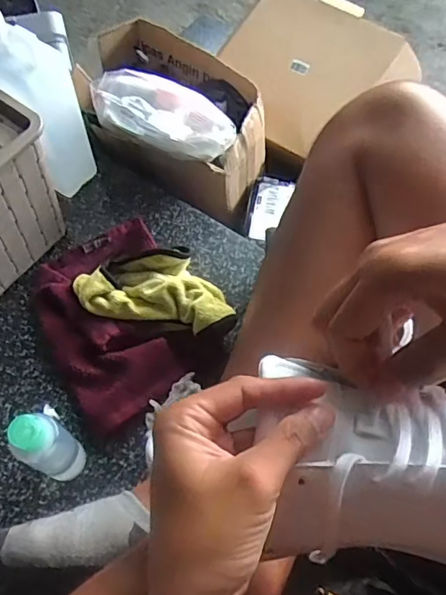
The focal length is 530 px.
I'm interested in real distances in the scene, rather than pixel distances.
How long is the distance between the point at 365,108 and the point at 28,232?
39.2cm

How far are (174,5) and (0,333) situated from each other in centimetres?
103.9

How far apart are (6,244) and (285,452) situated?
45.9 centimetres

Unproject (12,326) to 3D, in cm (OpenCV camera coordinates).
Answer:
(-25.3, 3.4, 62.4)

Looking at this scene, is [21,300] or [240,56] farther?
[240,56]

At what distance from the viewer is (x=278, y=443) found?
10.17 inches

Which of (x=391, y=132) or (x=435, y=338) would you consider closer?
(x=435, y=338)

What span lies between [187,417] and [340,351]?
3.57 inches

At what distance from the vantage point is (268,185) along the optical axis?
2.681ft

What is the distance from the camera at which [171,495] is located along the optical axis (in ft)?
0.822

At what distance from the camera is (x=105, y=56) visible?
820 mm

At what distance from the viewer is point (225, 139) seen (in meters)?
0.643

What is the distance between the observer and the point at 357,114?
0.498 m

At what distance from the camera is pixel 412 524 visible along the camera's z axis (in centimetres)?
28.8

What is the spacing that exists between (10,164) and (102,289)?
15.9 centimetres

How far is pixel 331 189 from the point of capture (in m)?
0.479

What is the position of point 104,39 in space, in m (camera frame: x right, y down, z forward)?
(-0.182, -0.394, 0.811)

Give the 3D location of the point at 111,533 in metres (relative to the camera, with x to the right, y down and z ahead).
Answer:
(-0.098, 0.207, 0.455)

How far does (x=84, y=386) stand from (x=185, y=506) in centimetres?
35.9

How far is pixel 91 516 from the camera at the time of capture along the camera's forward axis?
467 mm

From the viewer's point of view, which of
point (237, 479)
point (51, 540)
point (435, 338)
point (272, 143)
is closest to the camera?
point (237, 479)

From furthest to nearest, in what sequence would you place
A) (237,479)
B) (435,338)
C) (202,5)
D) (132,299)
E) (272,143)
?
(202,5), (272,143), (132,299), (435,338), (237,479)

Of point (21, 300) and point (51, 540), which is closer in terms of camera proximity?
point (51, 540)
